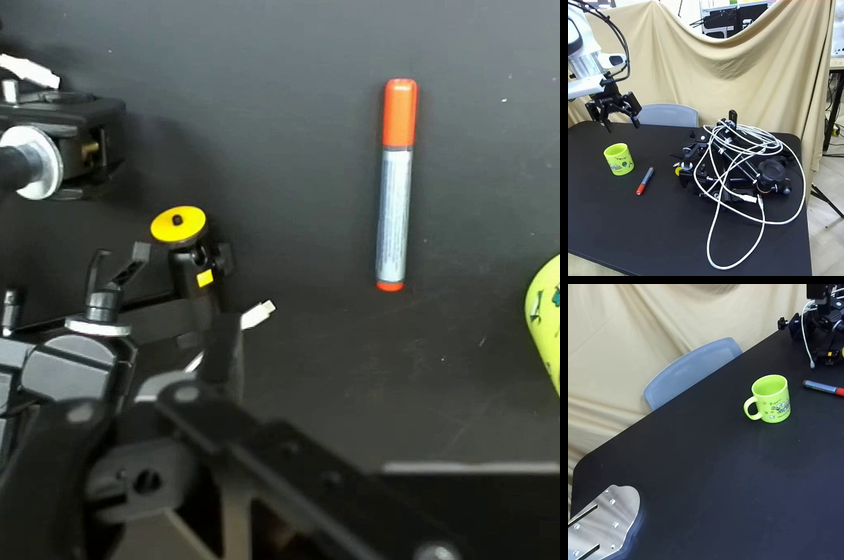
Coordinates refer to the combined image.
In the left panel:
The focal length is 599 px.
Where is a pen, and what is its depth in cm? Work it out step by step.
Pixel: (394, 187)
Opposite edges: (388, 292), (401, 78)
Span in the image = sqrt((401 - 388)^2 + (292 - 78)^2) = 214 px
Actual span: about 13.1 cm
Distance from the camera = focal length * actual span / span in the image = 599 * 13.1 / 214 = 36.7 cm
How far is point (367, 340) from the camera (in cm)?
41.9
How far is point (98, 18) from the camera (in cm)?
36.1
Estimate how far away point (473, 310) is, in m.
0.400
